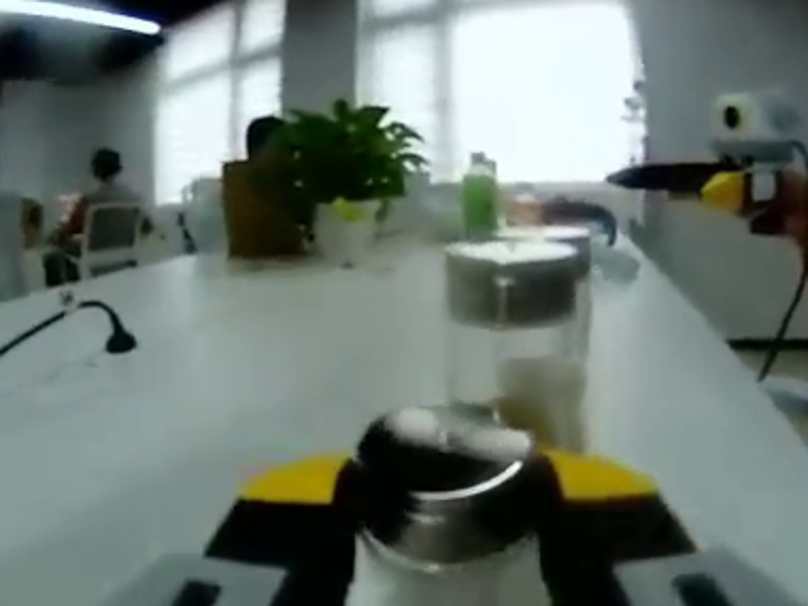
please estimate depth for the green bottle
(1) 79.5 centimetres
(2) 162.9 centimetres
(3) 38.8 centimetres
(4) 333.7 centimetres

1

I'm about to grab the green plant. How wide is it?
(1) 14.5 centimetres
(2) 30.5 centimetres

2

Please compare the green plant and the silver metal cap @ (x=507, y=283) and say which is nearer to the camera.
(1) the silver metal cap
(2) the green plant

1

